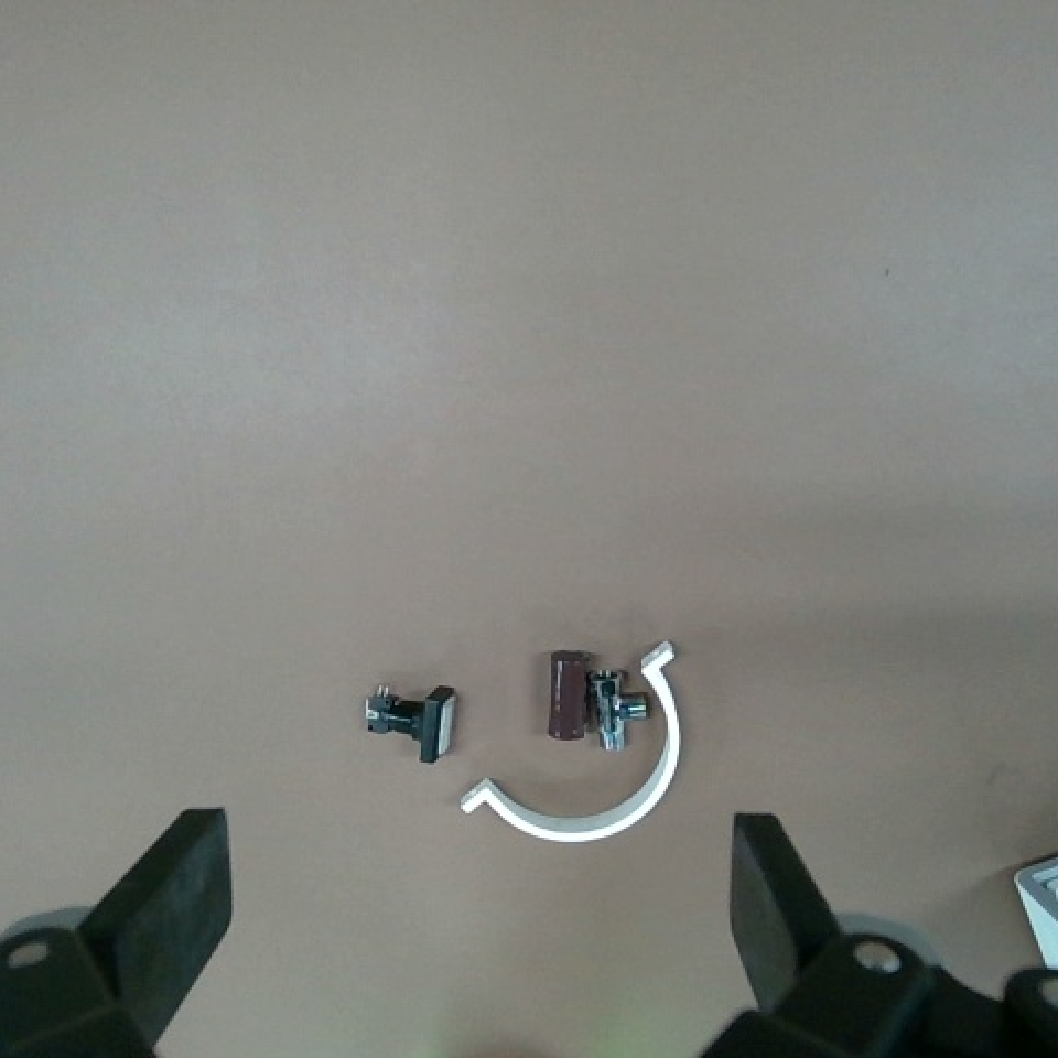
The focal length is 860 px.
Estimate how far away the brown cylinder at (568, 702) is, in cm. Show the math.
Actual size: about 6.5 cm
Edges: (567, 739), (571, 651)
Size in the image = sqrt((571 - 567)^2 + (739 - 651)^2) = 88 px
Distance = focal length * actual size / size in the image = 860 * 6.5 / 88 = 63.5 cm
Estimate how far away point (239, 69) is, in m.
0.592
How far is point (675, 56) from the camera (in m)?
0.579
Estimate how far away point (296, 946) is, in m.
0.691
